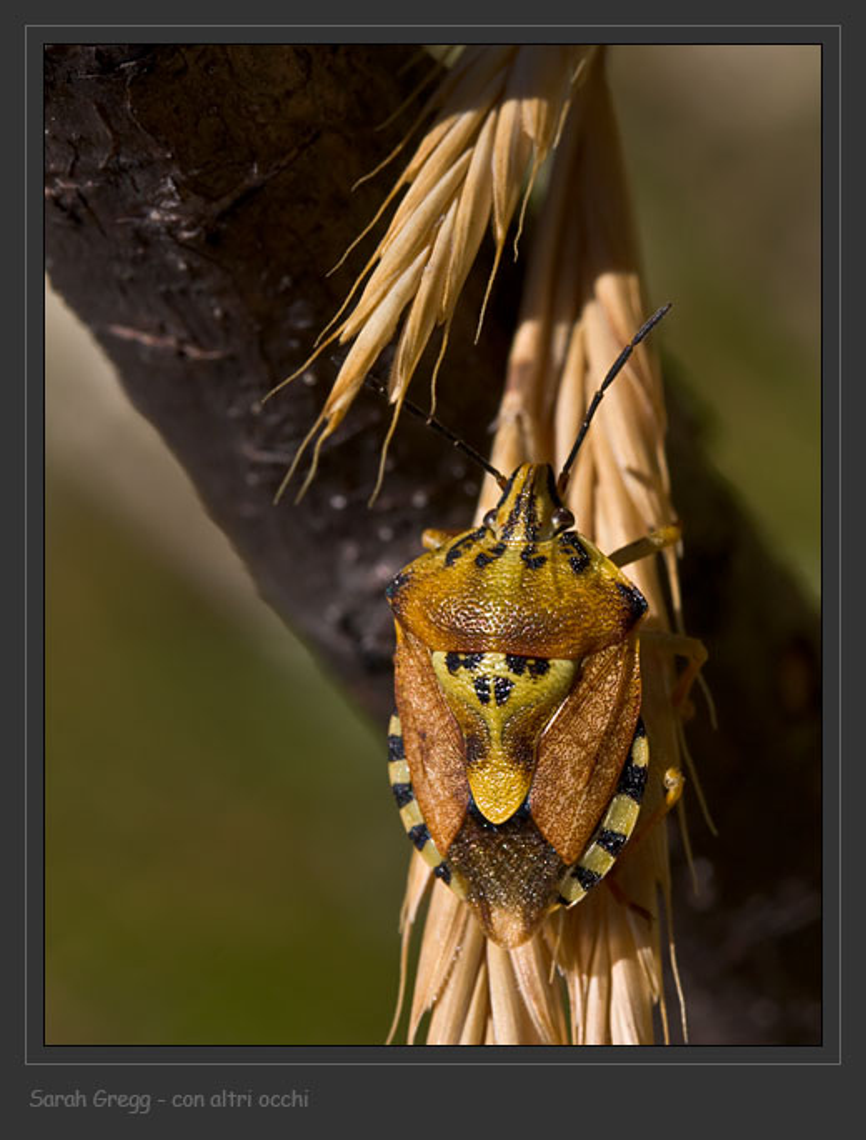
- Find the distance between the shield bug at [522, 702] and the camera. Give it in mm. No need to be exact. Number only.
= 41
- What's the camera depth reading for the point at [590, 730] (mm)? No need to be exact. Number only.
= 41
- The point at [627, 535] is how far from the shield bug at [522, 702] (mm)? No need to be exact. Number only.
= 5
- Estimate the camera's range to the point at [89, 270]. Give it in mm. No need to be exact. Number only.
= 42
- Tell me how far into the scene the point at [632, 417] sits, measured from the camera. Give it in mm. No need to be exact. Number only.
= 42
